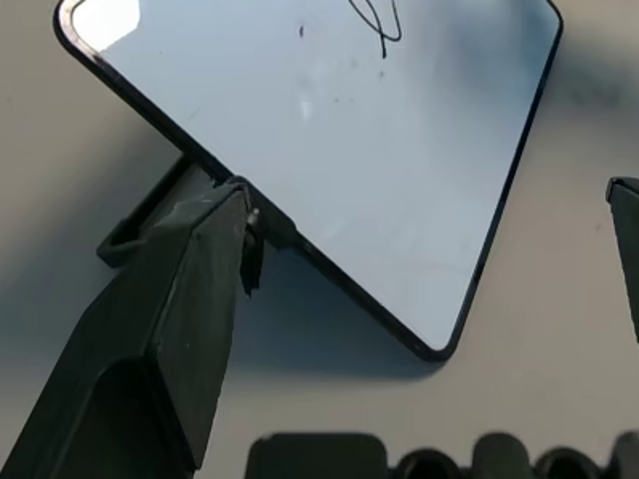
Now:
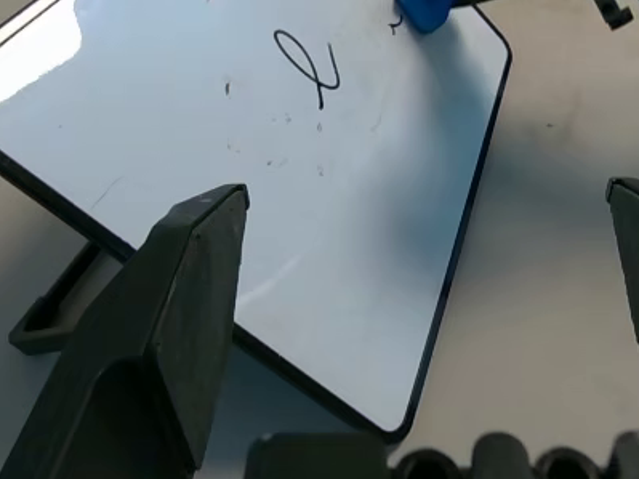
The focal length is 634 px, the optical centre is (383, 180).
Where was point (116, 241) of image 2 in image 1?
[205, 154]
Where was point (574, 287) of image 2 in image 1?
[613, 239]
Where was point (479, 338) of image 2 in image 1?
[521, 279]
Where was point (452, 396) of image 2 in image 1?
[493, 327]
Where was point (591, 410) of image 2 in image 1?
[624, 348]
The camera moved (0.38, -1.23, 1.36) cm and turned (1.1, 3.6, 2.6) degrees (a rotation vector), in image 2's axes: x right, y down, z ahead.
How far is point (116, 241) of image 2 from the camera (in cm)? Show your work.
Match in image 1: (205, 154)
Lens distortion: small
Without the rotation = (205, 154) rotated by (-1.1, -3.6, -2.6) degrees = (161, 175)
Parallax in y = 175 − 241 = -66 px
Pixels from centre = 175 − 180 = -5 px
Depth = (focal length × move down − pixels from centre × move ahead) ÷ parallax = (634 × (-1.23) − (-5) × 1.36) ÷ (-66) = (-779.82 − (-6.8)) ÷ (-66) = -773.02 ÷ (-66) = 11.7 cm
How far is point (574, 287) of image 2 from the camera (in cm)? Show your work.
Match in image 1: (613, 239)
Lens distortion: small
Without the rotation = (613, 239) rotated by (-1.1, -3.6, -2.6) degrees = (572, 241)
Parallax in y = 241 − 287 = -46 px
Pixels from centre = 241 − 180 = 61 px
Depth = (focal length × move down − pixels from centre × move ahead) ÷ parallax = (634 × (-1.23) − 61 × 1.36) ÷ (-46) = (-779.82 − 82.96) ÷ (-46) = -862.78 ÷ (-46) = 18.8 cm
